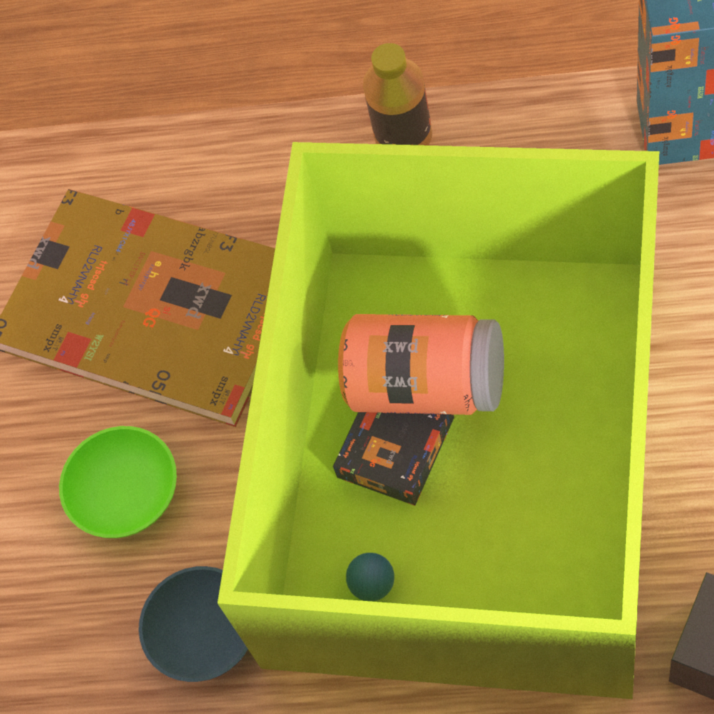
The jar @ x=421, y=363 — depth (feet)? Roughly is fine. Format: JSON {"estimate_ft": 4}
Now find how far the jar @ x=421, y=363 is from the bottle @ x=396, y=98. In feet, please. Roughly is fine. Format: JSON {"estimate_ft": 1}
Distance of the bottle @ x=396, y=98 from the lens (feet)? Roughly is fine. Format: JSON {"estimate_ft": 5}
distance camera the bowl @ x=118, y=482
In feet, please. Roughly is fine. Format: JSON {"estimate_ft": 5}
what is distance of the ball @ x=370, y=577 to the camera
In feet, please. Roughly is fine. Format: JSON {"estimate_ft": 4}
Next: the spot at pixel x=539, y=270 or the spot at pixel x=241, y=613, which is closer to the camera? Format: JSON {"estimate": "spot at pixel x=241, y=613"}
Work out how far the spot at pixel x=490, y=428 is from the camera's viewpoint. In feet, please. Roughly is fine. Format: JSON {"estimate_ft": 5}
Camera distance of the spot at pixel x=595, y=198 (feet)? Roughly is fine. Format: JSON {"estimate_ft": 5}
